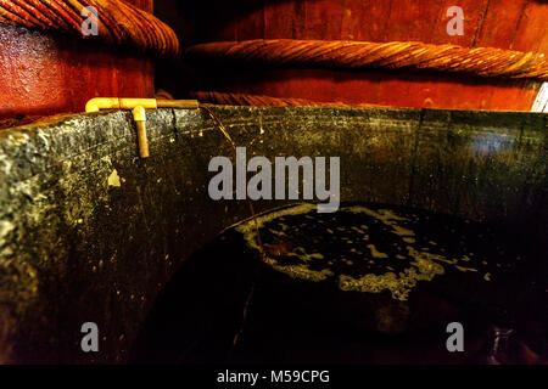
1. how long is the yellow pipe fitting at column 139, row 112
320 millimetres.
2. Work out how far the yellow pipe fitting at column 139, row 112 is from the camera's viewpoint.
982 millimetres.
